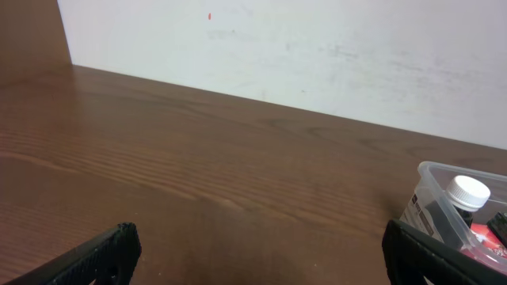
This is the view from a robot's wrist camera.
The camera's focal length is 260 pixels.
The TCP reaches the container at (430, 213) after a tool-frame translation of 0.18 m to the right, 0.11 m down and 0.13 m forward.
